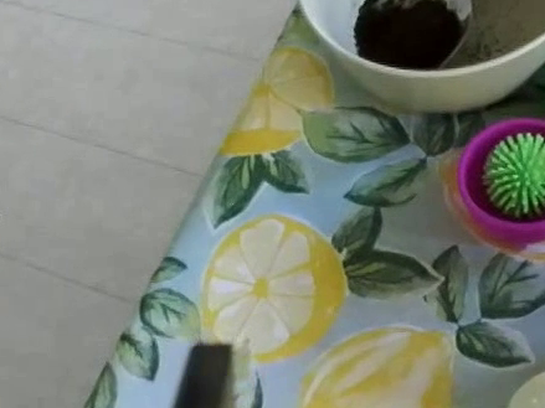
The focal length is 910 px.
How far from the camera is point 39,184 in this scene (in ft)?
4.970

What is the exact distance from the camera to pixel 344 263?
0.450m

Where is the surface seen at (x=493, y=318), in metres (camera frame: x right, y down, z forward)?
(0.102, 0.053, 0.415)

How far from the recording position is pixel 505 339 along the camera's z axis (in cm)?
40.7

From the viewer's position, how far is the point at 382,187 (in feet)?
1.524

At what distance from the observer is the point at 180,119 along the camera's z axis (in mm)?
1506

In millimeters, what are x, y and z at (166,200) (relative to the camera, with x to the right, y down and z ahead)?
(-164, -5, 1435)

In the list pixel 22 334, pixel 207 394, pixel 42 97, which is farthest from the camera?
pixel 42 97

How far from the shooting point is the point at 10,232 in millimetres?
1482

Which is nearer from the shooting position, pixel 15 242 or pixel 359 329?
pixel 359 329

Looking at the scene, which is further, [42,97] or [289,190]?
[42,97]

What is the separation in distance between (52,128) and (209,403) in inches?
58.56

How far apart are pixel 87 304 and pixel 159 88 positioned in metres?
0.395

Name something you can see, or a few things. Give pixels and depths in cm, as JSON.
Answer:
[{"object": "purple cup", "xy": [467, 191], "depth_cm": 42.0}, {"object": "green spiky ball", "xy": [523, 175], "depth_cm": 41.2}]

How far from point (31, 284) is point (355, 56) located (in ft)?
3.588

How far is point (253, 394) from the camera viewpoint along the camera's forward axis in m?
0.427

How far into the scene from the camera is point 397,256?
44.4 centimetres

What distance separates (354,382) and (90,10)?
1.381 m
